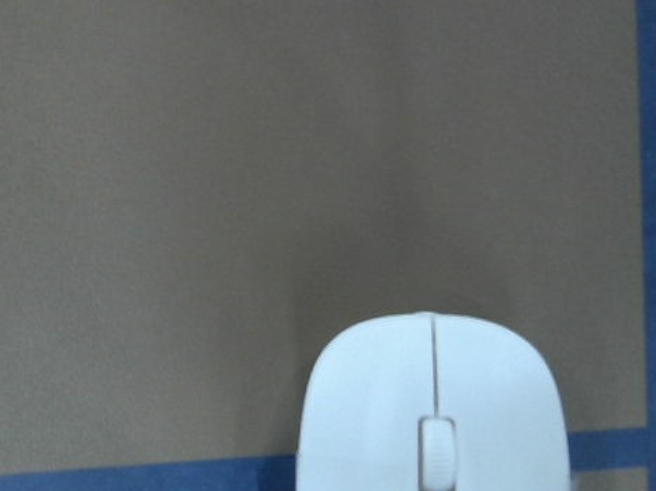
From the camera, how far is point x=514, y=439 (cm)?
It's 13 centimetres away.
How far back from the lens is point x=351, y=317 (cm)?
Its depth is about 16 centimetres.
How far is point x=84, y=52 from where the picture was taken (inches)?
Estimated at 6 inches.
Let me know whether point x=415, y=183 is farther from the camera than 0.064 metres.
Yes
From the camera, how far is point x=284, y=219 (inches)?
Depth: 6 inches.
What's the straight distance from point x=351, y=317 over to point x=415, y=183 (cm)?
About 4 centimetres.
